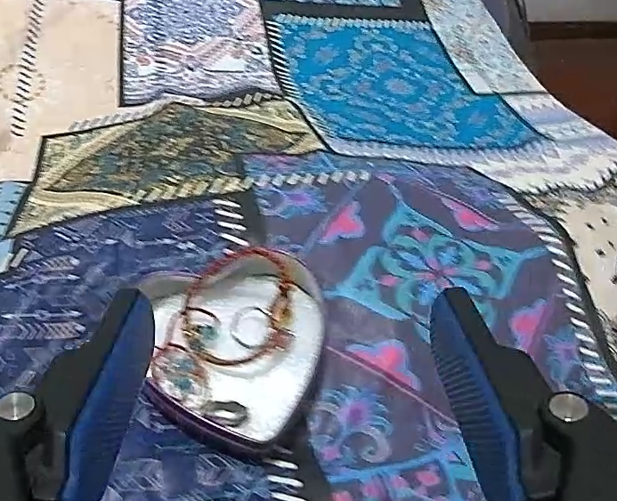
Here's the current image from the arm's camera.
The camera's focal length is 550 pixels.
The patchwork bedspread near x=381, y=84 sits 58.8 centimeters from the camera.
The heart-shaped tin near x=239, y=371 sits 25.4 centimeters from the camera.
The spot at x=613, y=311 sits 32.6 centimeters from the camera.
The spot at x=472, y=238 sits 34.7 centimeters from the camera.
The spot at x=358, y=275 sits 30.8 centimeters from the camera.
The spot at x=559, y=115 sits 58.7 centimeters from the camera.
